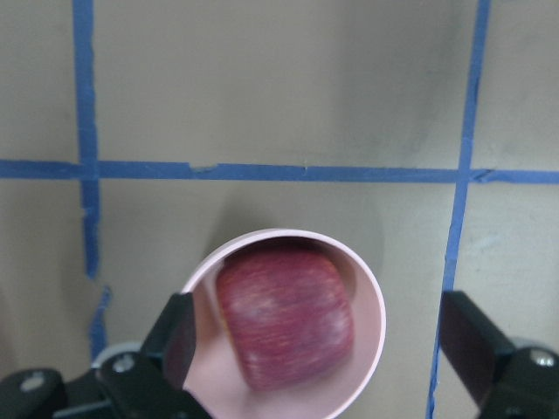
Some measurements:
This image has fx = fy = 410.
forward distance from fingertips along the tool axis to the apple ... 0.04 m
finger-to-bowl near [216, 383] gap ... 0.14 m
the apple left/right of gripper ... left
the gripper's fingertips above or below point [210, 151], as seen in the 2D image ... below
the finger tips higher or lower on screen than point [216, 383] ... higher
